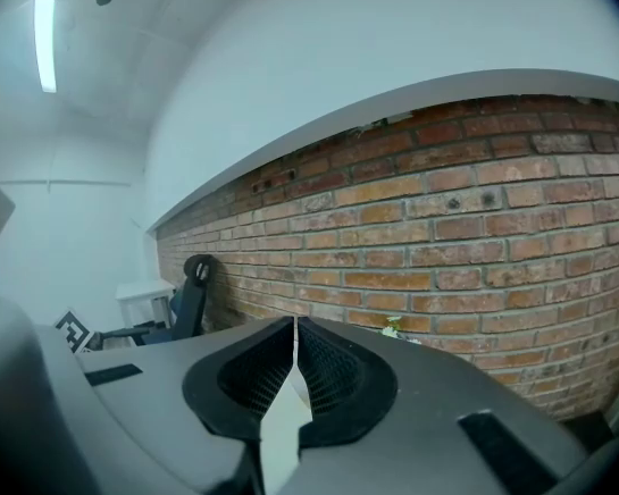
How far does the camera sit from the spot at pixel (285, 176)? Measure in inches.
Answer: about 22.5 inches
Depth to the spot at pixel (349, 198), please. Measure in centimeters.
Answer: about 46.1 centimeters
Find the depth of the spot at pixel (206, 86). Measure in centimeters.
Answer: about 60.4 centimeters
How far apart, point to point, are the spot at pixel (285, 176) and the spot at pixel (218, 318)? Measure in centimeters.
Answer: about 93.3 centimeters
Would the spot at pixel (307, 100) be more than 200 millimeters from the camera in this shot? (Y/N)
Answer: Y
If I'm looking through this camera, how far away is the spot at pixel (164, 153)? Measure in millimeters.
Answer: about 1047 millimeters
